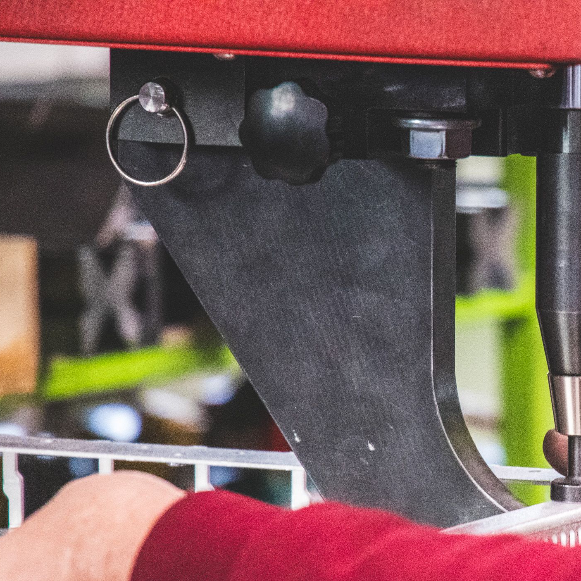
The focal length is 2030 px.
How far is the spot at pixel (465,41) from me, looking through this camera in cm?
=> 68.0 centimeters from the camera.
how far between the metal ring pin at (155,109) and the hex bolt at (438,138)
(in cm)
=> Estimated: 11.0 centimeters.
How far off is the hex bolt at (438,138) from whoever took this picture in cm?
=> Roughly 73.6 centimeters.
